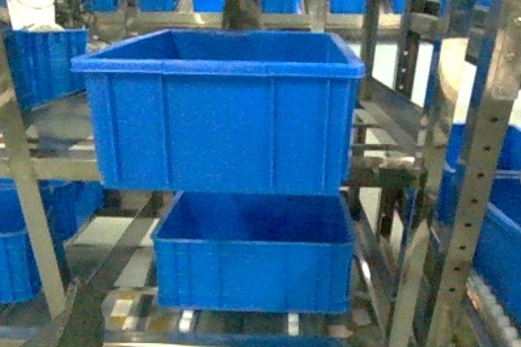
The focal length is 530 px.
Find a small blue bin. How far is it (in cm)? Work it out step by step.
Location: (236, 253)
Endpoints: (154, 252), (351, 254)
Size in pixels = sqrt((351 - 154)^2 + (254 - 252)^2) = 197 px
Physical size ≈ 40.5 cm
Distance = focal length * physical size / size in pixels = 530 * 40.5 / 197 = 109.0 cm
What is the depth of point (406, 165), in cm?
84.3
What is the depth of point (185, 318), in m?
1.106
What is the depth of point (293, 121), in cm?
65.1
